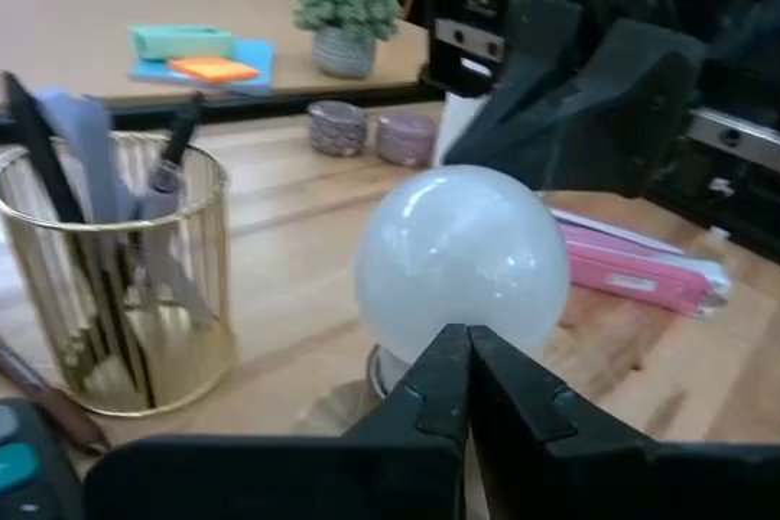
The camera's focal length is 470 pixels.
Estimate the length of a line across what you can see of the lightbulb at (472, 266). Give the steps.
True size: about 6.0 cm
Edge pixels: (355, 289), (565, 248)
Size in the image = sqrt((565 - 355)^2 + (289 - 248)^2) = 214 px
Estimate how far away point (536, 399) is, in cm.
6.8
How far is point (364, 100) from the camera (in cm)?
62.0
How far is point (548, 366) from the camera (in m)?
0.29
